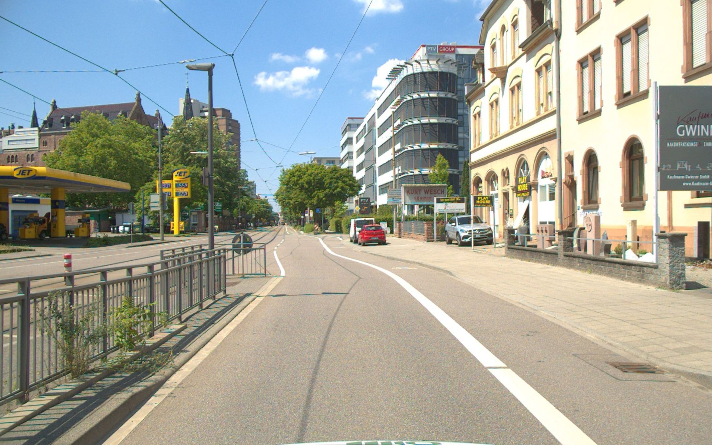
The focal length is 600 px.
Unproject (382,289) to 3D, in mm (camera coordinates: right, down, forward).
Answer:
(491, 1563, 13959)

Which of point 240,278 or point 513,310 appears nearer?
point 513,310

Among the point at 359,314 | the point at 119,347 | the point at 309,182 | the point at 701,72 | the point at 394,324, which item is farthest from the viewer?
the point at 309,182

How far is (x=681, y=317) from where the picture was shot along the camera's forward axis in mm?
8856

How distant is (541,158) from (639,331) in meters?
20.8

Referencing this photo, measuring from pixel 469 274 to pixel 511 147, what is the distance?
15130 mm

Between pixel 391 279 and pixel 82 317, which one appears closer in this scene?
pixel 82 317

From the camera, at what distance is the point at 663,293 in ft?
36.9

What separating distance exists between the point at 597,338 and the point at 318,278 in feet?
31.1

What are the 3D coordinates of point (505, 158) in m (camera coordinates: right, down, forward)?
(7.90, -3.18, 32.93)

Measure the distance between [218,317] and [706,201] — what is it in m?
13.1

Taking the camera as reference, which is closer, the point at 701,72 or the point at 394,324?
the point at 394,324

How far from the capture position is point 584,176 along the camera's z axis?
2290 cm

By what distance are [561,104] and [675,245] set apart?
11654 millimetres

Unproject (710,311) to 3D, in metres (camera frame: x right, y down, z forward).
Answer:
(5.26, 1.34, 9.04)

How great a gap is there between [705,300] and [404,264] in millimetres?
13492

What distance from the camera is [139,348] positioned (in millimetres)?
6577

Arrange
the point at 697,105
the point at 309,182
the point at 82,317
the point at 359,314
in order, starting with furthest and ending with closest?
the point at 309,182 > the point at 697,105 > the point at 359,314 > the point at 82,317

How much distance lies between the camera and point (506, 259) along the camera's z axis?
21.7 m

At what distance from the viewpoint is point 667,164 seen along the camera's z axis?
13274 mm

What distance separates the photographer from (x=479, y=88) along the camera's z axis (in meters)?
37.4

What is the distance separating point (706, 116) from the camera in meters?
13.3

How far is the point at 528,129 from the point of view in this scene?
29065mm
